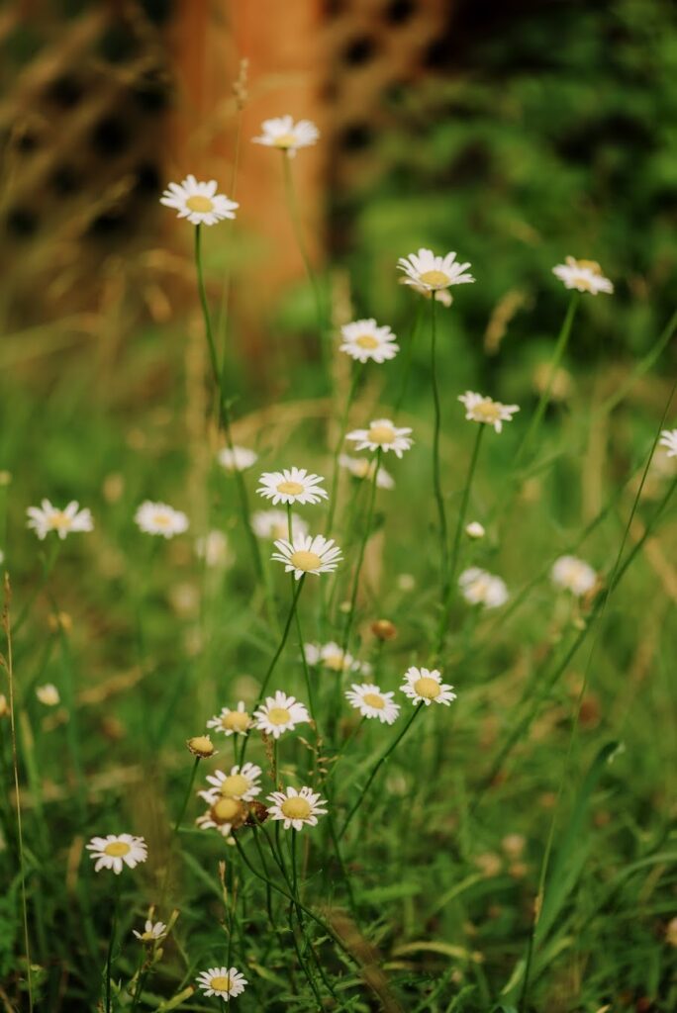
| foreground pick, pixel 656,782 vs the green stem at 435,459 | green stem at 435,459 |
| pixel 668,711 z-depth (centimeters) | 106.8 |
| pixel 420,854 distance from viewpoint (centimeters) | 88.8 |
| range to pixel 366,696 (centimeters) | 73.9 |
